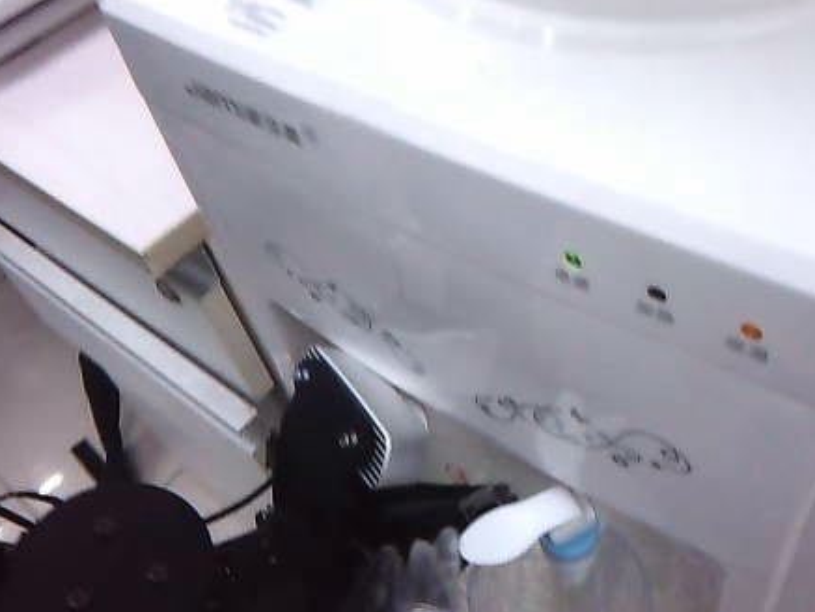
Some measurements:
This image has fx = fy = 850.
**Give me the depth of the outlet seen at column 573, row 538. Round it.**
About 33 centimeters.

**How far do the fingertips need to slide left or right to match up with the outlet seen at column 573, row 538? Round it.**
I'd say 4 centimeters right.

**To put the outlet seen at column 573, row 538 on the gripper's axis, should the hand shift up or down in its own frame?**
Shift down.

